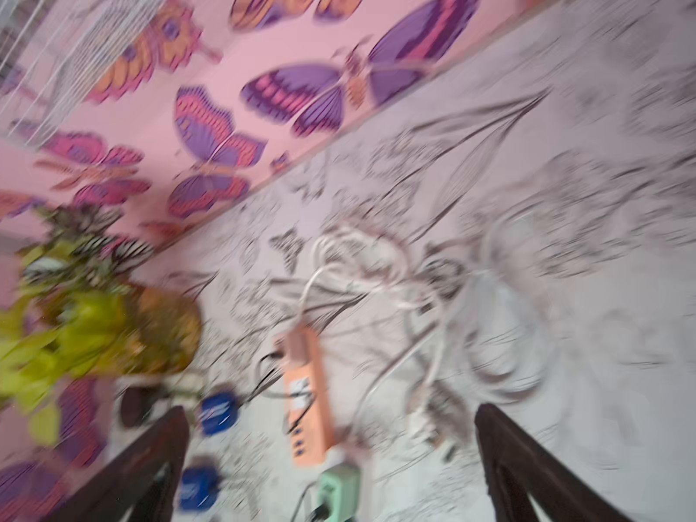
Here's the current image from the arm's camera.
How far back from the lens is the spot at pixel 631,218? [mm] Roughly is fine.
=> approximately 314mm
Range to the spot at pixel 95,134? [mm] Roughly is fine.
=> approximately 468mm
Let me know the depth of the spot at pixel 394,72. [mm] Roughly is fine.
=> approximately 493mm
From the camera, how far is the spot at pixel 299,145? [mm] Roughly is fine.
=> approximately 578mm
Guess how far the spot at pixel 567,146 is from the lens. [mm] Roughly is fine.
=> approximately 359mm
